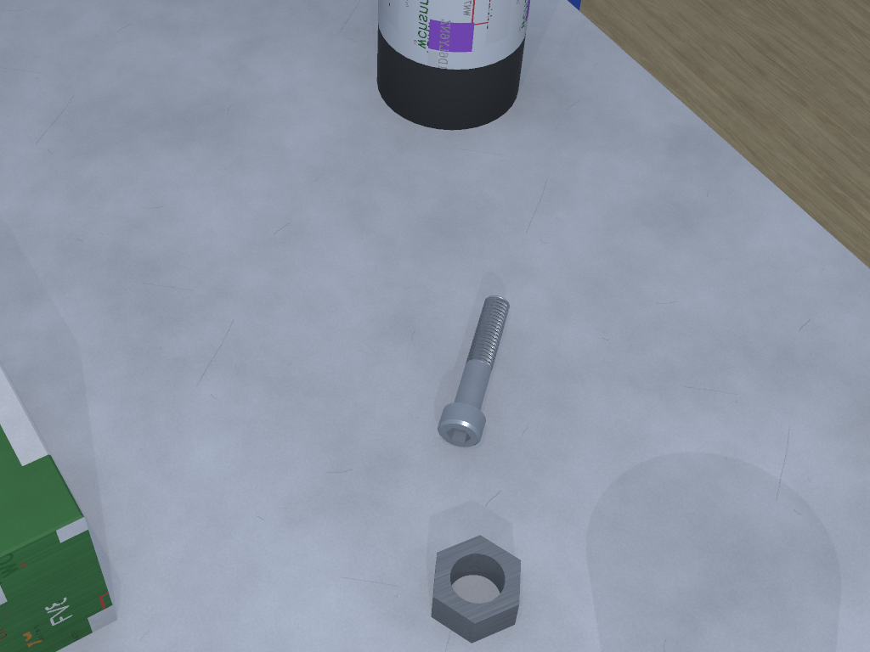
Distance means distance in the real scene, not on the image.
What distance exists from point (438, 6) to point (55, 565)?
31.5cm

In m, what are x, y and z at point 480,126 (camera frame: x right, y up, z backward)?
(0.024, 0.103, -0.660)

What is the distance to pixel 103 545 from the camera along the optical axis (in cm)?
49.7

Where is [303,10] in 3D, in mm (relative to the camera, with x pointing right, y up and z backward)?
(-74, 177, -713)

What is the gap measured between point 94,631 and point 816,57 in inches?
78.40

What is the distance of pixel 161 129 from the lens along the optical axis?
0.647 metres

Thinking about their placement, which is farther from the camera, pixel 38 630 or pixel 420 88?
pixel 420 88

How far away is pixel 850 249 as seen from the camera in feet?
6.302

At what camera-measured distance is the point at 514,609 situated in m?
0.472

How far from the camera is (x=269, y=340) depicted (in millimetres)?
564

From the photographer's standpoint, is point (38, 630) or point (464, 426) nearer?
point (38, 630)

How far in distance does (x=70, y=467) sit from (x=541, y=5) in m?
0.382

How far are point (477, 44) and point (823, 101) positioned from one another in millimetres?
1662

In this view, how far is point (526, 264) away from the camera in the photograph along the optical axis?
0.601 m

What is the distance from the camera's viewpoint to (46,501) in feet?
1.379

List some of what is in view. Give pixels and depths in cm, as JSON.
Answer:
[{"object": "bolt", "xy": [475, 378], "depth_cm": 53.8}]

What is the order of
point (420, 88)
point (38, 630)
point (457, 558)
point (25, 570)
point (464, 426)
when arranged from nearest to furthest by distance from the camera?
point (25, 570) < point (38, 630) < point (457, 558) < point (464, 426) < point (420, 88)

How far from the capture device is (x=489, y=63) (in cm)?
62.9
